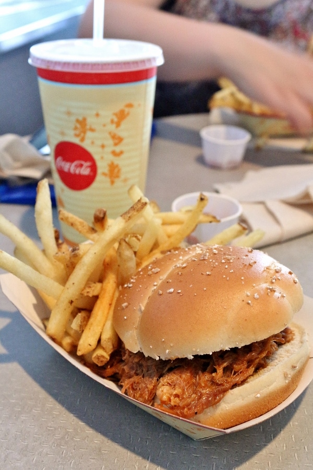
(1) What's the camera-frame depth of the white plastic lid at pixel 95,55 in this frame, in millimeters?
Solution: The white plastic lid at pixel 95,55 sits about 451mm away.
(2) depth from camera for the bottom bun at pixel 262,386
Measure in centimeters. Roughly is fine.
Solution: 33cm from the camera.
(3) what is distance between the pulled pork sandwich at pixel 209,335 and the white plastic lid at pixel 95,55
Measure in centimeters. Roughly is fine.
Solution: About 24cm.
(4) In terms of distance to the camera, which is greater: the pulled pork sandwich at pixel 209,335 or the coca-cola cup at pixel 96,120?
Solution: The coca-cola cup is deeper.
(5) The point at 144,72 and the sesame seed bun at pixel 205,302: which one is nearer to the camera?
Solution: the sesame seed bun at pixel 205,302
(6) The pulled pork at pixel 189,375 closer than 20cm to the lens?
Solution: No.
